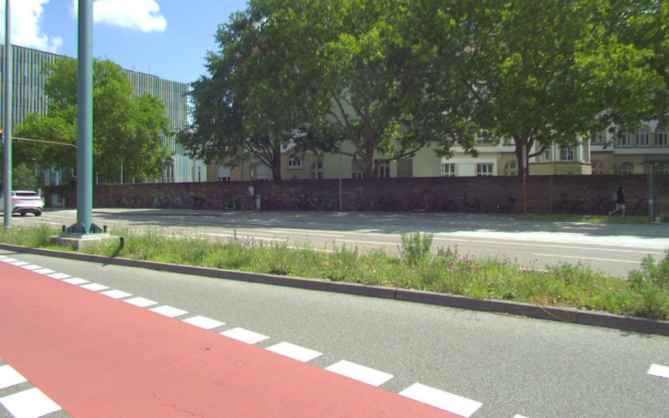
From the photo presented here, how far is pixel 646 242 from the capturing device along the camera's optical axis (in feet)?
49.1

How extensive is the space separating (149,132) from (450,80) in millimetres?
36337

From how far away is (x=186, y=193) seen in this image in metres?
40.4

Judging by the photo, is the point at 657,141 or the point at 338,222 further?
the point at 657,141

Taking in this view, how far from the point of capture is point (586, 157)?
179 ft

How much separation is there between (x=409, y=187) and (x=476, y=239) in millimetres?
14570

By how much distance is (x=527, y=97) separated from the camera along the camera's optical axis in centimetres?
2390

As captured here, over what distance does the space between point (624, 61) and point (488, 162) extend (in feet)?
119

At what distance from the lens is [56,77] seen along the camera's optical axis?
52247 mm

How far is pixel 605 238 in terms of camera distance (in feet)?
52.9

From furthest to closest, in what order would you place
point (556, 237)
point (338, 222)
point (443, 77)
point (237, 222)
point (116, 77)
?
point (116, 77), point (237, 222), point (338, 222), point (443, 77), point (556, 237)

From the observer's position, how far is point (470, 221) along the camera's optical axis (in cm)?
2275

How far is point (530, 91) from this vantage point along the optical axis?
2373cm

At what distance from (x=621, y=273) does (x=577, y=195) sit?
21569 mm

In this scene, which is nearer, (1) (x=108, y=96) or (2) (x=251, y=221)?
(2) (x=251, y=221)

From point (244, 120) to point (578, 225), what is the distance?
21512mm

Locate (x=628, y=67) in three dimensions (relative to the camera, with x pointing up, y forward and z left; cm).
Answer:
(614, 2121, -1307)

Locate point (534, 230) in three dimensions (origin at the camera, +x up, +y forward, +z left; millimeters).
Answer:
(-794, 18884, -7775)

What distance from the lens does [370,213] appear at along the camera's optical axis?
30726 mm

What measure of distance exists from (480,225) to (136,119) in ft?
132

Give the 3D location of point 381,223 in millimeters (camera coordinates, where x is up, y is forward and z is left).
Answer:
(-703, 23496, -2293)

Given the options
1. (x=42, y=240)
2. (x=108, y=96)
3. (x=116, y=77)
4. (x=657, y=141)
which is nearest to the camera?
(x=42, y=240)

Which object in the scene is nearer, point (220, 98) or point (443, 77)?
point (443, 77)
